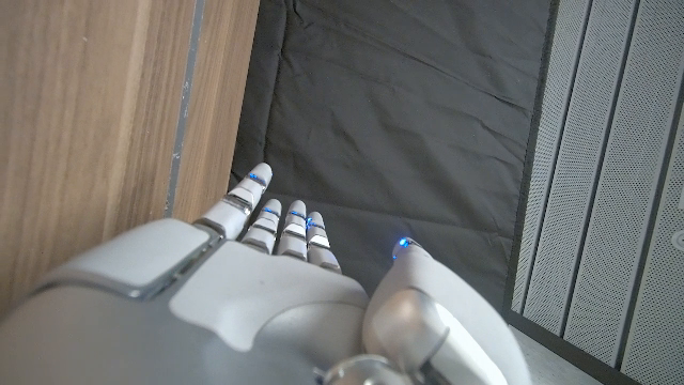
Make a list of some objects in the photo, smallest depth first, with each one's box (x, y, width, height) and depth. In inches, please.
- brown wooden cabinet: [0, 0, 259, 312], 5.7 in
- black fabric sheet: [233, 0, 316, 308], 23.3 in

